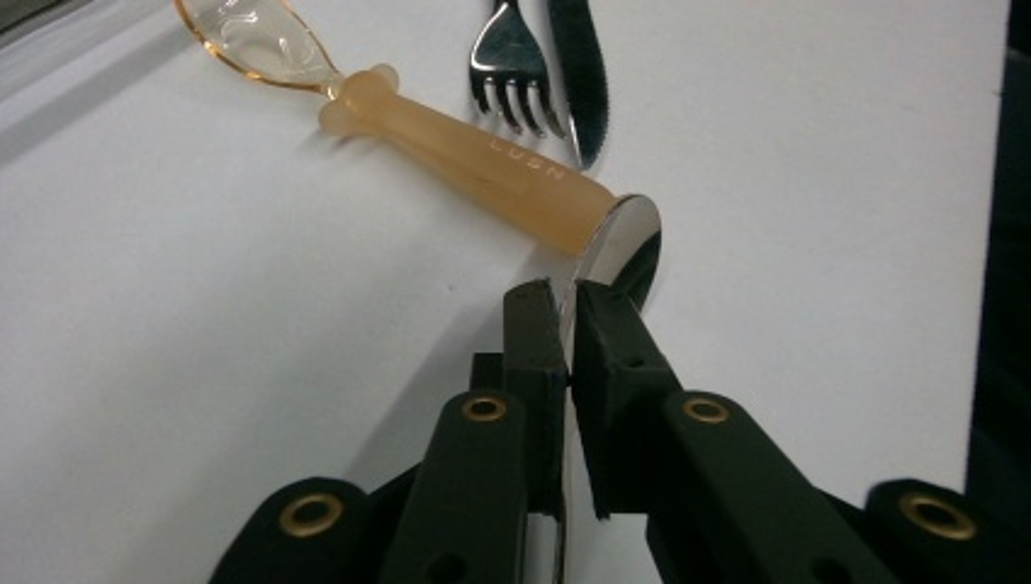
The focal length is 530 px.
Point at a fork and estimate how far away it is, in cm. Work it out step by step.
Position in the image: (506, 59)
Edge pixels: (470, 84), (545, 65)
Span in pixels = √((545 - 470)² + (84 - 65)²) = 77 px
Actual span ≈ 2.4 cm
Depth = focal length · actual span / span in pixels = 530 · 2.4 / 77 = 16.5 cm
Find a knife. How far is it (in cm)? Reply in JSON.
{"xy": [582, 66], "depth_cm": 16.1}
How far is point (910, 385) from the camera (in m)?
0.14
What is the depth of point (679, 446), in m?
0.06
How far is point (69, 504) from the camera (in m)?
0.10
